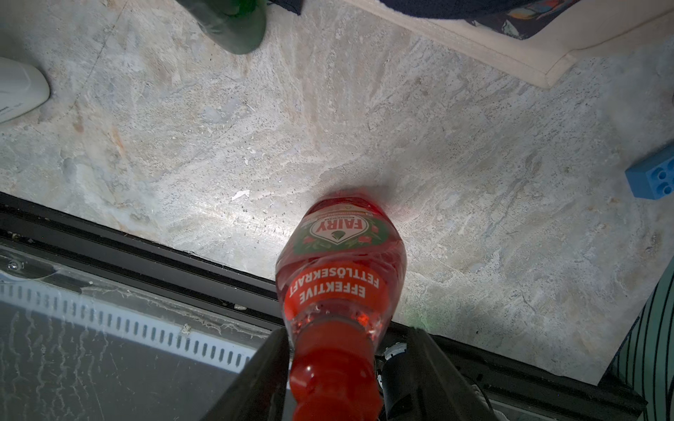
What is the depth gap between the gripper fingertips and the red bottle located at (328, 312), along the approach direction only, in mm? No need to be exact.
Roughly 13mm ahead of the tips.
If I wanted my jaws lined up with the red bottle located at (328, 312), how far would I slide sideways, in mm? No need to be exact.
Around 7mm to the left.
